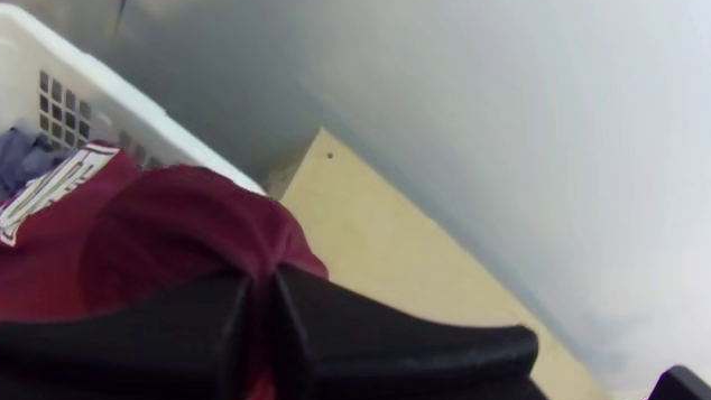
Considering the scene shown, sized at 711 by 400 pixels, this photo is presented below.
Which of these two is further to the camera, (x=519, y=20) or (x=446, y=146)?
(x=446, y=146)

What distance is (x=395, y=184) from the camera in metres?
0.668

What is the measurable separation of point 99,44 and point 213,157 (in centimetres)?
56.0

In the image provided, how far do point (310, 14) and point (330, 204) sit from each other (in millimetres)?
257

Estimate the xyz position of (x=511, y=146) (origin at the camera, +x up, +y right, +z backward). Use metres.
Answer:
(0.072, 0.232, -0.531)

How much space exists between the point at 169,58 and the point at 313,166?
39.7 centimetres

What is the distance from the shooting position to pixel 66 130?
1.141 ft

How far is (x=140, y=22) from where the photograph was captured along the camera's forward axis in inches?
21.63

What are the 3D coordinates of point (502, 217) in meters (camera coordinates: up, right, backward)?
(-0.034, 0.261, -0.647)

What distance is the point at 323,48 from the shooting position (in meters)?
0.506

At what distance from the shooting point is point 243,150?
28.74 inches

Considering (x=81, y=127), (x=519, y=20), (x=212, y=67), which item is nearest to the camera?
(x=81, y=127)

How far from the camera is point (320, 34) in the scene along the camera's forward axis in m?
0.490

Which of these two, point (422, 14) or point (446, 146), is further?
point (446, 146)

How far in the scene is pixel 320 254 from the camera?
38.8cm

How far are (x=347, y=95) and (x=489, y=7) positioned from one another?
0.813 feet

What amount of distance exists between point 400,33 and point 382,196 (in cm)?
20.6

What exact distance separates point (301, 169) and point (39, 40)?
0.311 m

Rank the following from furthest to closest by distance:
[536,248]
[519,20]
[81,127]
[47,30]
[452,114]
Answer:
[536,248] → [452,114] → [519,20] → [81,127] → [47,30]

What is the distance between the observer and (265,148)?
0.703 metres

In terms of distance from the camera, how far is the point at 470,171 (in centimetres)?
59.4

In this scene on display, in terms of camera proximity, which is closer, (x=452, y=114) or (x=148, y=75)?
(x=452, y=114)

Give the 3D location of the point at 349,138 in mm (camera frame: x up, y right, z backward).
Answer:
(98, -9, -619)
